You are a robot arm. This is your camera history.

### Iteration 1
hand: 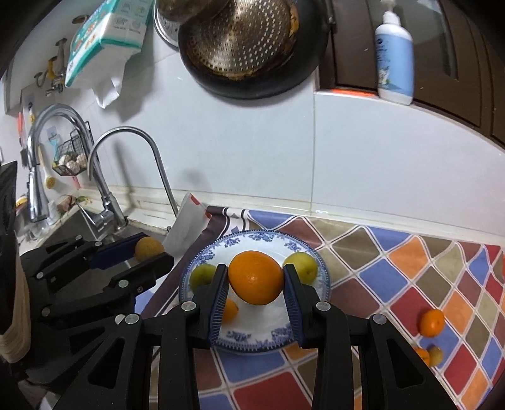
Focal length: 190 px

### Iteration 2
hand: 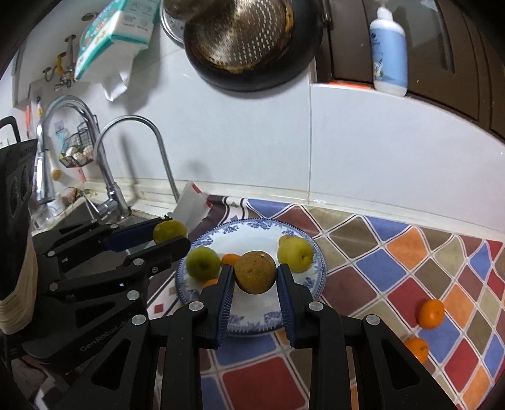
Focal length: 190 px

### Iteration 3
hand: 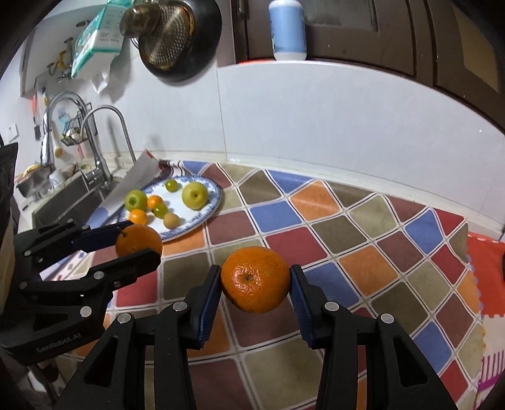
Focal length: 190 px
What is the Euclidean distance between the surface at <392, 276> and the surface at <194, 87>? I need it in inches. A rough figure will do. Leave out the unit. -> 19
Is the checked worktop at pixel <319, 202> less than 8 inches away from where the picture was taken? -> nope
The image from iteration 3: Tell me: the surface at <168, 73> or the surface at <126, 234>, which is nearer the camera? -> surface at <126, 234>
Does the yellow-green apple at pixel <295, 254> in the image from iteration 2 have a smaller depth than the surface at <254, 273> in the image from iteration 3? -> nope
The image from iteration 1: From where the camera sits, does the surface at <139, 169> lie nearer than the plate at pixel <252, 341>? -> nope
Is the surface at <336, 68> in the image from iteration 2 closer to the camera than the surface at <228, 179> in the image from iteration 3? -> yep
